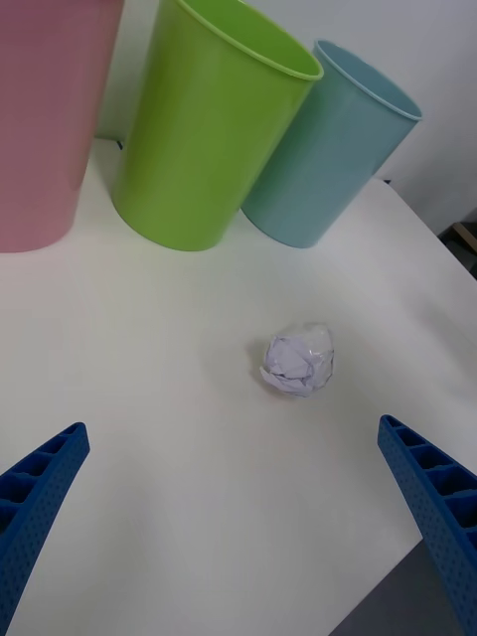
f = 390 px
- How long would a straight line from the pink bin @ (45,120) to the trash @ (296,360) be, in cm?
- 28.3 cm
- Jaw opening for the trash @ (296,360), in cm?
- 6.7 cm
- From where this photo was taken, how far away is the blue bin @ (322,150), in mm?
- 479 mm
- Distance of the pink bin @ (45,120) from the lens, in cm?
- 28.5 cm
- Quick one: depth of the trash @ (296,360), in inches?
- 14.5 in
